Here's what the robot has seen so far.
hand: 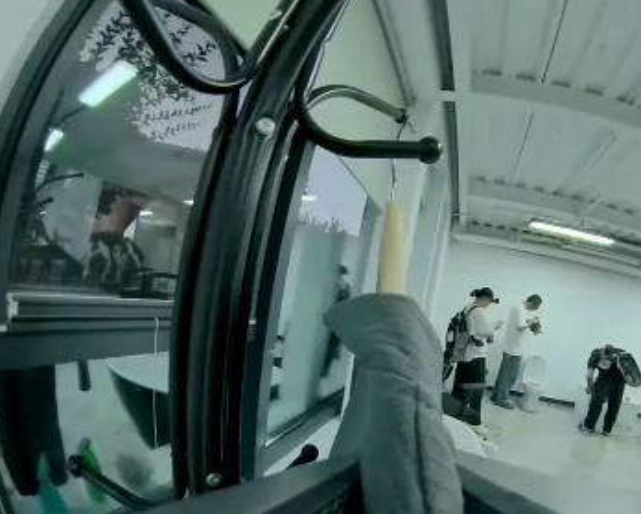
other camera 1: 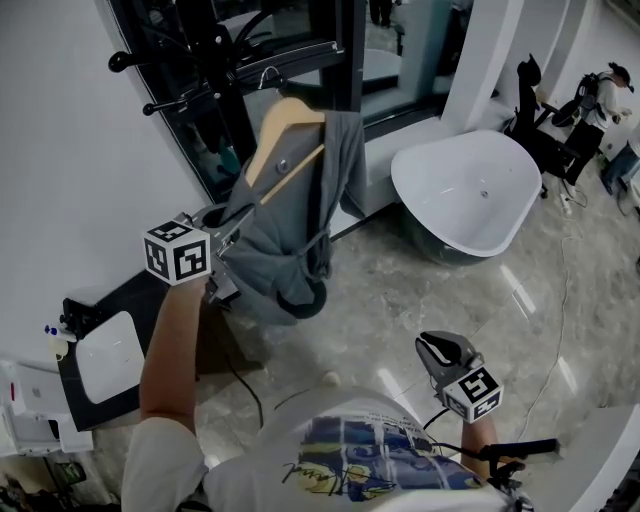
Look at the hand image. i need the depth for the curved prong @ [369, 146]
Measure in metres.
0.20 m
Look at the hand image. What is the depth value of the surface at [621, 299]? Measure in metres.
2.48 m
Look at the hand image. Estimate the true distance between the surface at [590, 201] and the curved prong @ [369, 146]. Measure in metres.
3.56 m
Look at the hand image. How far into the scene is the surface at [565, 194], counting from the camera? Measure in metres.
2.36 m
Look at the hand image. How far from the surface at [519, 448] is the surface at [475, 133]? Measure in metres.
2.97 m
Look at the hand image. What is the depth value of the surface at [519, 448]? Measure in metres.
1.68 m
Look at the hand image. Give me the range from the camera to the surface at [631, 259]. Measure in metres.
2.40 m
